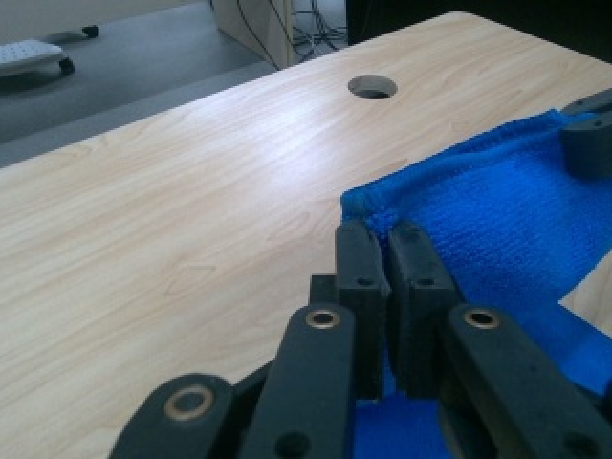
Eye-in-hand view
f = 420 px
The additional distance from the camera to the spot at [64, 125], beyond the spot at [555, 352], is 1219 millimeters.
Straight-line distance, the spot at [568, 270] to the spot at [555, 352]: 91 millimeters.
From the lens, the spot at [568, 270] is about 137 millimeters away.
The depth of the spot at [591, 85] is 408 millimeters.
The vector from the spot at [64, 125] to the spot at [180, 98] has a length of 385 millimeters.
